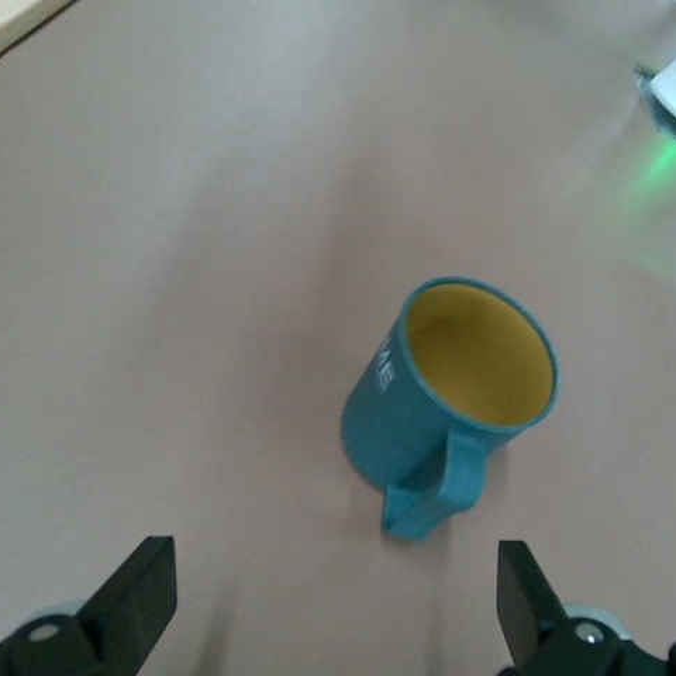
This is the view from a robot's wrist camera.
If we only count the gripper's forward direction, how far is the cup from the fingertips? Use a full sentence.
Moving straight along its axis, the tool tip reaches the level of the cup after 0.143 m.

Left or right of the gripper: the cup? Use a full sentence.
The side of the gripper that the cup is on is the right.

